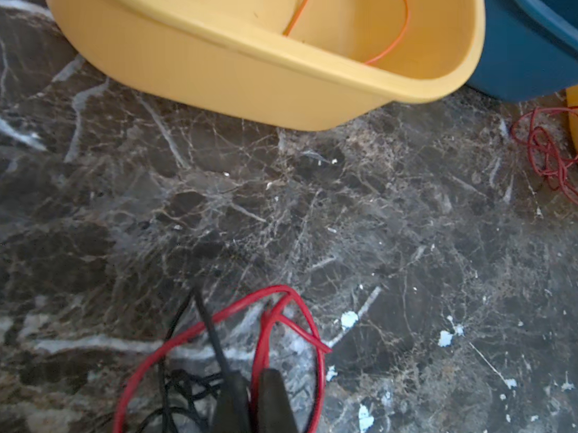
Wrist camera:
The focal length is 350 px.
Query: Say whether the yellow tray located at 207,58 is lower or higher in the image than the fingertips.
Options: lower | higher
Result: higher
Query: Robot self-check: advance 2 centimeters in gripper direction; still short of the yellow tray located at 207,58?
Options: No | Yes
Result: Yes
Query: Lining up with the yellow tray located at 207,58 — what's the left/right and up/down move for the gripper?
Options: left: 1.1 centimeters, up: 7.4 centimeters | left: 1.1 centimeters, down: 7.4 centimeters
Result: left: 1.1 centimeters, up: 7.4 centimeters
